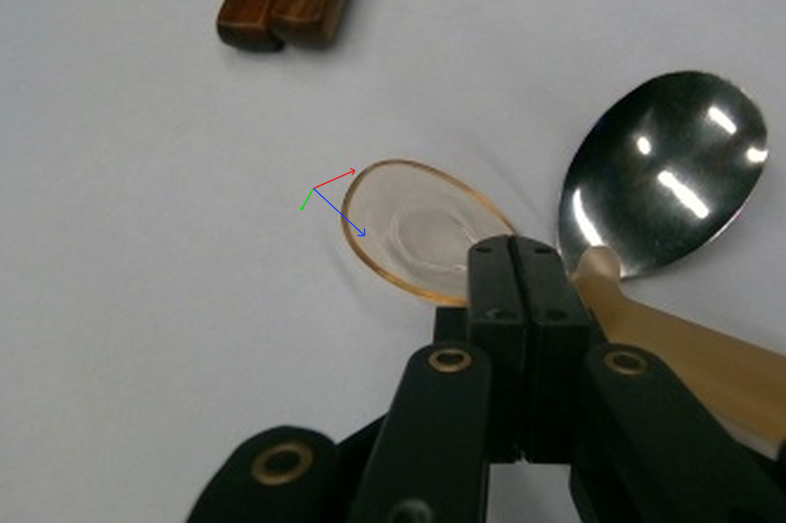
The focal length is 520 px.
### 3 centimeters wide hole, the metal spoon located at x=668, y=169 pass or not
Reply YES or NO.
NO

